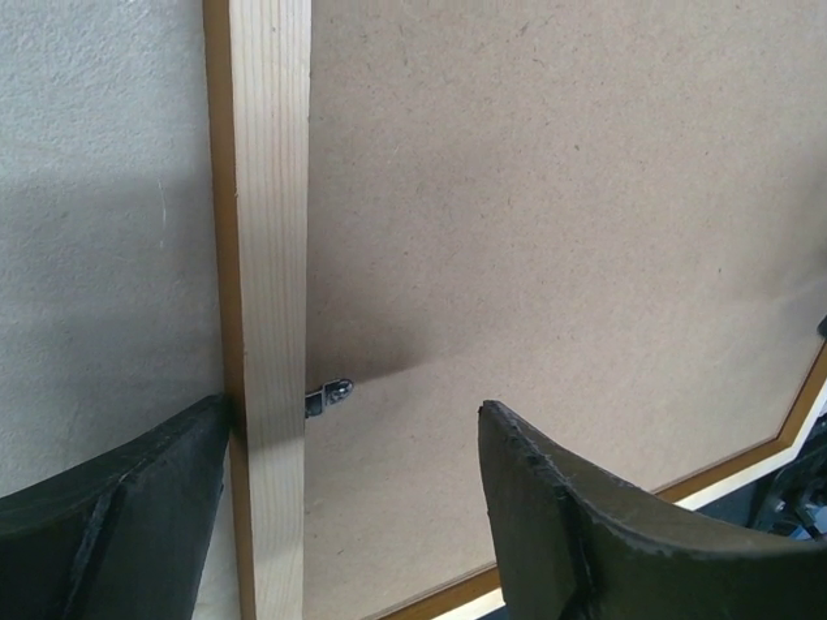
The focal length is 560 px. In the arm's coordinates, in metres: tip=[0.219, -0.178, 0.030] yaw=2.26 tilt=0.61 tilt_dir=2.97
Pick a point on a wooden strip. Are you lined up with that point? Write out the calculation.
Wooden strip: pixel (258, 29)
Where the gripper would land if lowered straight down: (332, 383)
Gap right in the image ≈ -0.017 m
Gap up in the image ≈ 0.089 m
Image right, in the arm's axes = (cos(yaw), sin(yaw)) = (cos(2.26), sin(2.26)) = (-0.636, 0.772)
Image up, in the arm's axes = (-sin(yaw), cos(yaw)) = (-0.772, -0.636)
Move = gap right × image right + gap up × image up = -0.017 × (-0.636, 0.772) + 0.089 × (-0.772, -0.636) = (-0.058, -0.070) m
Goal = tip + move = (0.219, -0.178) + (-0.058, -0.070) = (0.161, -0.248) m
Distance to move = √((-0.058)² + (-0.070)²) = 0.091 m
Lined up (within 0.02 m)? 0.091 ≥ 0.02, so no
